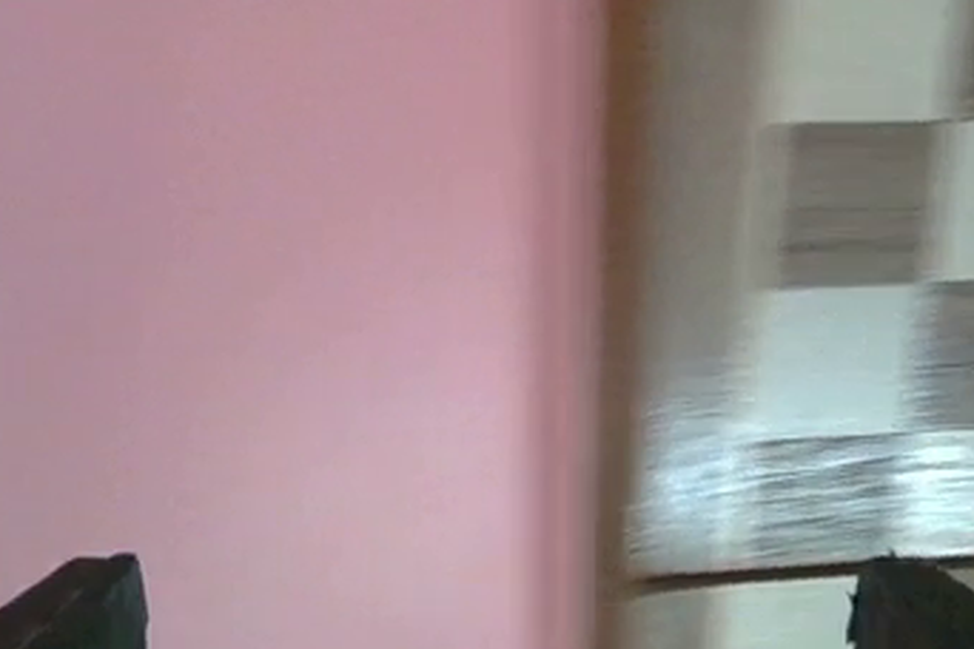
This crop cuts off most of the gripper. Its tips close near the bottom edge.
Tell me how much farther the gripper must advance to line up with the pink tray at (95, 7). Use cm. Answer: 11.6 cm
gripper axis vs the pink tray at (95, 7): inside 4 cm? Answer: no
